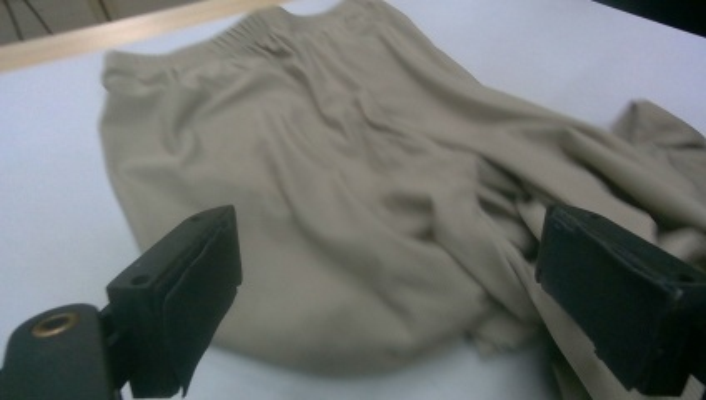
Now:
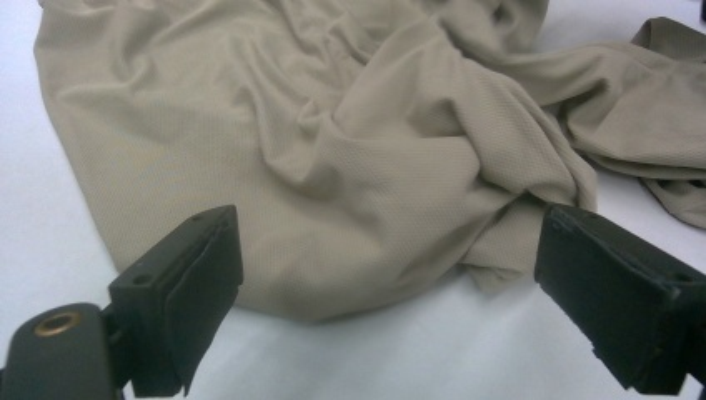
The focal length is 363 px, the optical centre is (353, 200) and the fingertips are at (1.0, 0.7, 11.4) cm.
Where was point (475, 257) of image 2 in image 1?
[479, 330]
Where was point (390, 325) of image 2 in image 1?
[408, 383]
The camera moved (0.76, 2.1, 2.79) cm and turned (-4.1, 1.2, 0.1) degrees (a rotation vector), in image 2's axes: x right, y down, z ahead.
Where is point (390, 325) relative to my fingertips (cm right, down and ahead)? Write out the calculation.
Same point in image 1: (408, 383)
Lens distortion: small
Corrected for the turn = (408, 383) rotated by (4.1, -1.2, -0.1) degrees = (399, 351)
Parallax in y = 351 - 325 = 26 px
Pixels from centre = 351 - 200 = 151 px
Depth = (focal length * move down - pixels from centre * move ahead) / parallax = (363 * 2.1 - 151 * 2.79) / 26 = (762.3 - 421.29) / 26 = 341.01 / 26 = 13.1 cm
Right of the camera = (x - centre x) * depth / focal length = (390 - 353) * 13.1 / 363 = 1.3 cm
Down from the camera = (y - centre y) * depth / focal length = (325 - 200) * 13.1 / 363 = 4.5 cm
From the fingertips = (right, down, depth) - fingertips = (1.3, 4.5, 13.1) - (1.0, 0.7, 11.4) = (0.3, 3.8, 1.7) cm
Between the fingers? no
